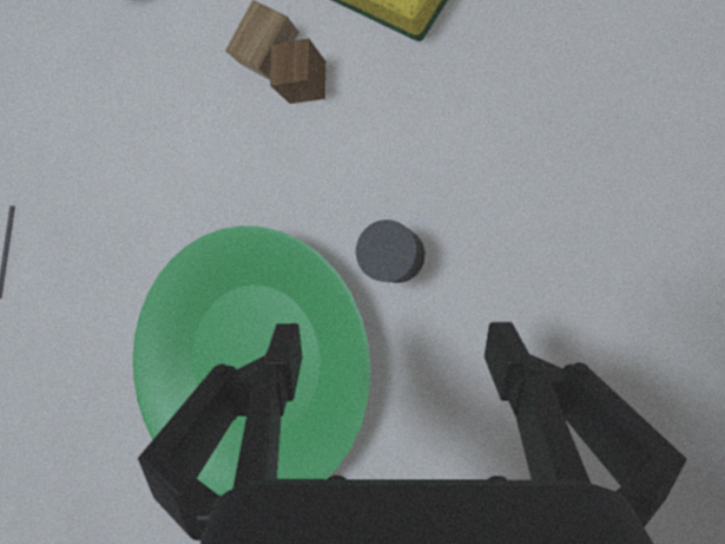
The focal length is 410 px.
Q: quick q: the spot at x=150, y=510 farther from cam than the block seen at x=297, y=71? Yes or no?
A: yes
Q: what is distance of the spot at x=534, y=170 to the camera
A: Roughly 8.6 inches from the viewpoint.
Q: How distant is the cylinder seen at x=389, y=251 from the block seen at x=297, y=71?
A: approx 4.8 inches
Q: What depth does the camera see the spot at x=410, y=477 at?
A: The depth is 9.1 inches.
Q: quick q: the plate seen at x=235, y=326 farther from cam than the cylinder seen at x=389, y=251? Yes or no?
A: yes
